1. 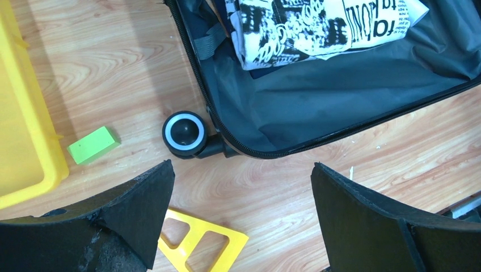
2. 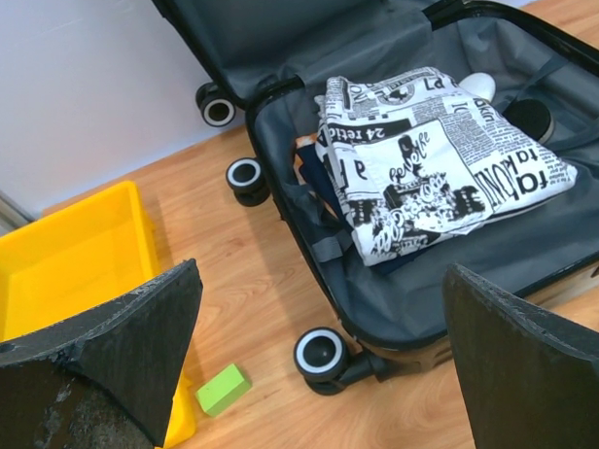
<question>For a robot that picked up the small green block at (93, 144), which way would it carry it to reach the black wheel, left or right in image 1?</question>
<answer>right</answer>
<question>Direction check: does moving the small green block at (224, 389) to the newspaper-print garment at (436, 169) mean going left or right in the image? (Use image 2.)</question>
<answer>right</answer>
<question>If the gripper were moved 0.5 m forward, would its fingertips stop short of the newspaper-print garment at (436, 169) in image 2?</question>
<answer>no</answer>
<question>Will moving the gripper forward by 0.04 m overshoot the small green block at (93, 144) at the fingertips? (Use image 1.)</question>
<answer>no</answer>
